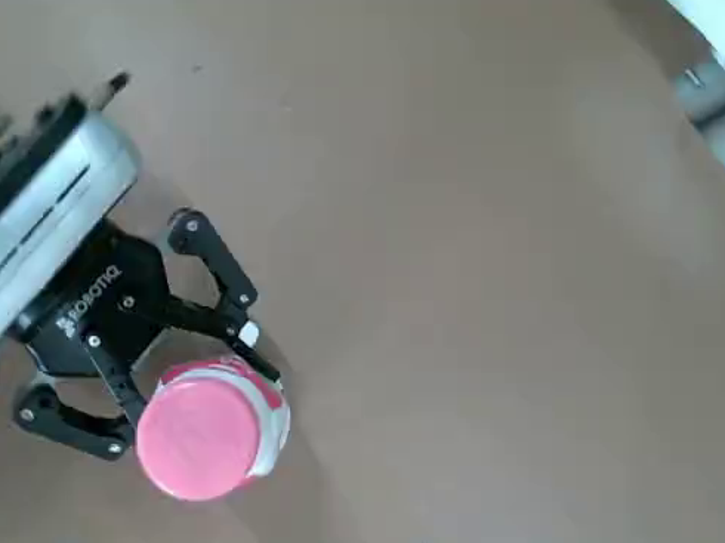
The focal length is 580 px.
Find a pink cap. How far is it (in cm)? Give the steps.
Position in the image: (197, 429)
Opposite edges: (136, 439), (259, 439)
Size in the image = 259 - 136 = 123 px
Physical size ≈ 4.0 cm
Depth = focal length * physical size / size in the image = 580 * 4.0 / 123 = 18.9 cm
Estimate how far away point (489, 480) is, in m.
0.381
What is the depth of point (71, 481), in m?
0.380
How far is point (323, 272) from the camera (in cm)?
38.5
